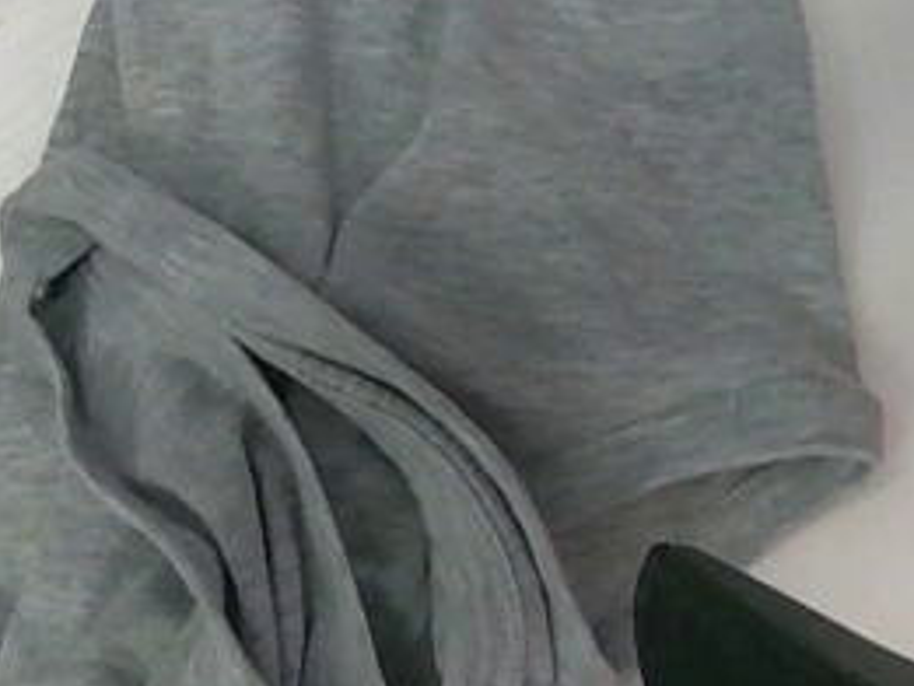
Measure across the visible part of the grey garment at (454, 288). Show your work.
Physical size ≈ 17.5 cm
Edge pixels: (1, 288), (838, 288)
Size in the image = 838 − 1 = 837 px
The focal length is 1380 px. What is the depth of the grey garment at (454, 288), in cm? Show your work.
Distance = focal length × physical size / size in the image = 1380 × 17.5 / 837 = 28.9 cm
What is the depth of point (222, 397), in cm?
27.8
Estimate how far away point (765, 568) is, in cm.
27.7
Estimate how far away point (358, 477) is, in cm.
27.1
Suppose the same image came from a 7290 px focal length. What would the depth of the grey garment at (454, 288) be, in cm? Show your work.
Distance = focal length × physical size / size in the image = 7290 × 17.5 / 837 = 152.4 cm
